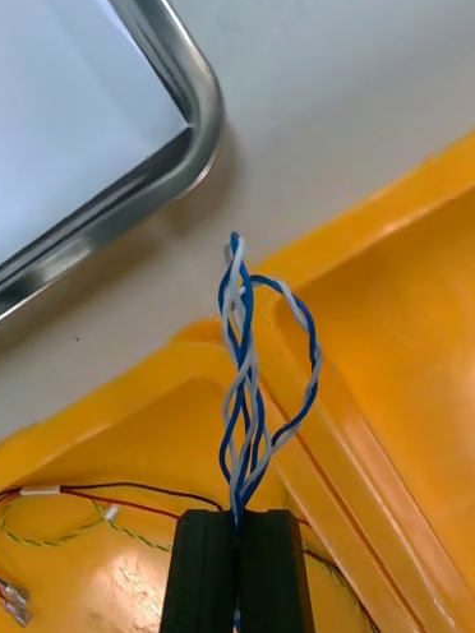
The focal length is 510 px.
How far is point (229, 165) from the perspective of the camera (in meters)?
0.24

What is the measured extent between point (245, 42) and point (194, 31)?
0.03m

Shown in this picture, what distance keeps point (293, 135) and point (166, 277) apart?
9.4cm

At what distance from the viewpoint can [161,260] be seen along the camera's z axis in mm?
256

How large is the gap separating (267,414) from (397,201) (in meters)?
0.09

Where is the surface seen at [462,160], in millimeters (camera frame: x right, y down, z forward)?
(80, -55, 174)

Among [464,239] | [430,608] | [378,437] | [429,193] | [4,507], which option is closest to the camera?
[429,193]

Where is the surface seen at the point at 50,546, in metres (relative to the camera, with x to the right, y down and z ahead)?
(-0.107, 0.132, 0.297)

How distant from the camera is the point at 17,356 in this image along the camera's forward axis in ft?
0.90

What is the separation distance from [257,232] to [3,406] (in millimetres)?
171

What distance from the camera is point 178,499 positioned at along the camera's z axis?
28.4 centimetres

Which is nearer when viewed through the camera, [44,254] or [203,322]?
[44,254]

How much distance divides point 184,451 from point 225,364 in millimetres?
101

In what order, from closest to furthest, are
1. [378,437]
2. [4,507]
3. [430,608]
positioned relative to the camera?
[430,608], [378,437], [4,507]

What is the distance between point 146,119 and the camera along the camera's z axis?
0.775ft

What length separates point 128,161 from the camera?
0.24 meters

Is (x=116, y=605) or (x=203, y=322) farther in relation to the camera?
(x=116, y=605)

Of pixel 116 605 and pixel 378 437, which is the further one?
pixel 116 605

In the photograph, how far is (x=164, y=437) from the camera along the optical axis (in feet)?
0.91

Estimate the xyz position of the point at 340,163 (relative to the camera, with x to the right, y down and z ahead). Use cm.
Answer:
(5.0, -7.4, 23.8)

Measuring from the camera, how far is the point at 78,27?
0.23m

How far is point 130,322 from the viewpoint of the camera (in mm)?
266
